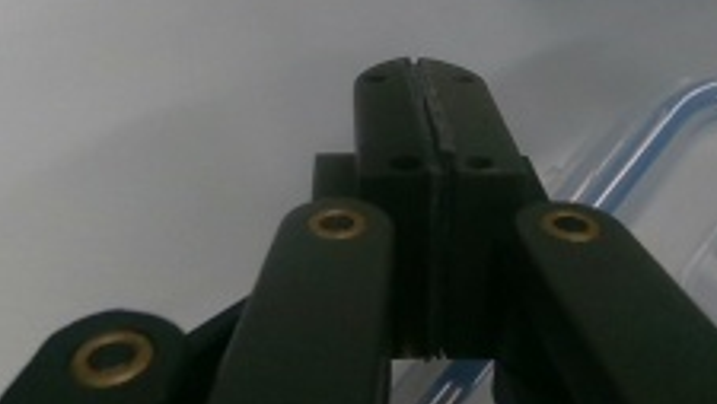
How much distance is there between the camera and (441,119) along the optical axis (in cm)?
9.8

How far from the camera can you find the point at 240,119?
14.4cm

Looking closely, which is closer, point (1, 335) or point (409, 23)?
point (1, 335)

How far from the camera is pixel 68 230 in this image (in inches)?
5.28

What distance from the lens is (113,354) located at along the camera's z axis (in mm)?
63

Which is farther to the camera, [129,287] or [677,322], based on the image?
[129,287]

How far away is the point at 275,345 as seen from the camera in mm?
62

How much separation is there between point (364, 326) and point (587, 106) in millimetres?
103

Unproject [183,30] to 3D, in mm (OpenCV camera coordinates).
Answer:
(-39, -38, 150)

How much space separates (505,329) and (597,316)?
22mm

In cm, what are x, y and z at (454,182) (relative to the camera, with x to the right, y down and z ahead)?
(1.2, -0.3, 8.6)

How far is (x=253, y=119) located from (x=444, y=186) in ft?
0.222

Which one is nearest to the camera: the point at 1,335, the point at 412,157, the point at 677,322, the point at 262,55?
the point at 677,322

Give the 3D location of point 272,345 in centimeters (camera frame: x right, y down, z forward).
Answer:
(-0.8, 1.2, 6.2)

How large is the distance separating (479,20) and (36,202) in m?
0.101

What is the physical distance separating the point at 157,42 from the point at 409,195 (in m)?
0.087

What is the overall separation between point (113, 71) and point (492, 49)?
8.3 cm

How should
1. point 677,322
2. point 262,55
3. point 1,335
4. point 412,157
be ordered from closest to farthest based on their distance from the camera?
point 677,322
point 412,157
point 1,335
point 262,55

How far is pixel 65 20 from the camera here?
14.9 cm

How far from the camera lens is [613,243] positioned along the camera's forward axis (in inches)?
2.96

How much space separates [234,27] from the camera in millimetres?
151

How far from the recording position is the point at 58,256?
13.3 centimetres

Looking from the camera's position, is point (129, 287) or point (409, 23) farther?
point (409, 23)
